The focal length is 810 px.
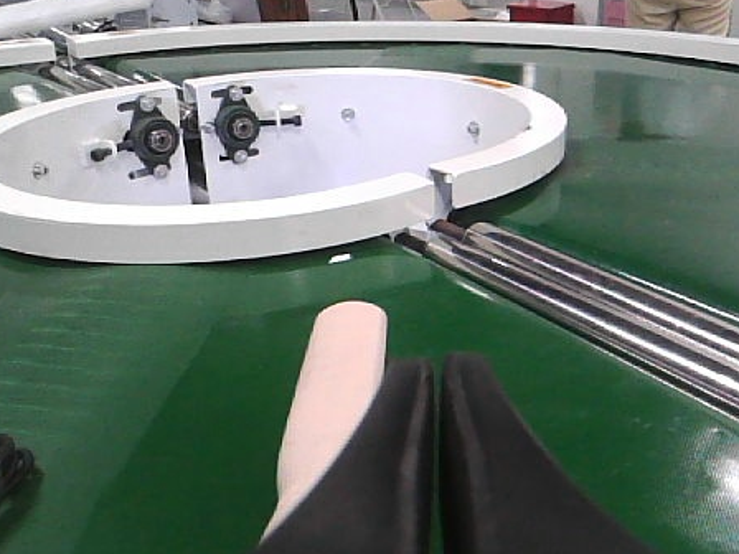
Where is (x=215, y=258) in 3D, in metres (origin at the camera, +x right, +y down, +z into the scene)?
(-0.115, -0.015, 0.624)

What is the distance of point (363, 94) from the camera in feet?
3.732

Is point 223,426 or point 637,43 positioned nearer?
point 223,426

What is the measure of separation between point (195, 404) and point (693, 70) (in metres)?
1.115

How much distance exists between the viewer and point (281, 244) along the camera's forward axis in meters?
0.627

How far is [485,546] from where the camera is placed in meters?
0.073

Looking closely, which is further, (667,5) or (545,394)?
(667,5)

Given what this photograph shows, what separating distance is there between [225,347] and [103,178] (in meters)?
0.580

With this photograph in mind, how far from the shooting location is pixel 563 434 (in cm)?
42.0

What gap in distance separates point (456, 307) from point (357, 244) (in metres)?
0.135

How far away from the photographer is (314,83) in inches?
44.97

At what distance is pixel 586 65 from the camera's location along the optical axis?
1373 millimetres

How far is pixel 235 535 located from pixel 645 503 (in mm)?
182

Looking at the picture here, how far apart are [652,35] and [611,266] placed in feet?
3.235

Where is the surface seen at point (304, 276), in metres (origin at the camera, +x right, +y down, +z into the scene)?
(-0.048, -0.001, 0.606)

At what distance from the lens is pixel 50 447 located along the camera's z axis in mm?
436

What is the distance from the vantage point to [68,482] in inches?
16.14

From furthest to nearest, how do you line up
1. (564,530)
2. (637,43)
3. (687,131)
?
(637,43), (687,131), (564,530)

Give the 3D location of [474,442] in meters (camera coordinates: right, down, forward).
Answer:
(0.012, 0.018, 0.091)

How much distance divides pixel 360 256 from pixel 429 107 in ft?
1.684

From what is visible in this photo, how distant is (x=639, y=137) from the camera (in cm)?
93.4

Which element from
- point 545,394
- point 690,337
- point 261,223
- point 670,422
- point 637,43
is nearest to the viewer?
point 670,422

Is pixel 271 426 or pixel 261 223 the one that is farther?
pixel 261 223
